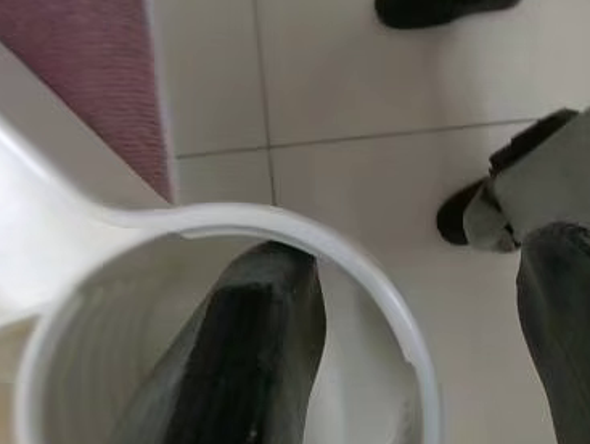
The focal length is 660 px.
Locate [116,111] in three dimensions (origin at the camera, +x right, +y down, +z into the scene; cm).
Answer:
(-3.9, -2.4, 15.0)

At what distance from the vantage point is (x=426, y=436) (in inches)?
3.50

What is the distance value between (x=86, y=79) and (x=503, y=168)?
1.267 ft

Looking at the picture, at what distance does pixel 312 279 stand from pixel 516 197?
0.38 meters

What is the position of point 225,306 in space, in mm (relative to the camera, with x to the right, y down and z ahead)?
(-7, 9, 74)

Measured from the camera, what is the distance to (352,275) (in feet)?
0.29

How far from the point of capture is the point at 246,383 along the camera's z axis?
6.5 centimetres

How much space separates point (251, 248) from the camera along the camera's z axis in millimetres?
98

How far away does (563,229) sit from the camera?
0.305ft

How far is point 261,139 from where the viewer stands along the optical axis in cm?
83.1

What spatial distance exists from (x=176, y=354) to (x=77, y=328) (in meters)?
0.03

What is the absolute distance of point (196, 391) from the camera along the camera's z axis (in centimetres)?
6.4

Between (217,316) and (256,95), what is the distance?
0.77 metres

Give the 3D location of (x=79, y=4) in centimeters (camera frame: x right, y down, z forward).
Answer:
(-4.9, -5.0, 15.4)

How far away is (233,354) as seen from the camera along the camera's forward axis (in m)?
0.07

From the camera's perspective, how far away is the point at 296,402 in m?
0.08
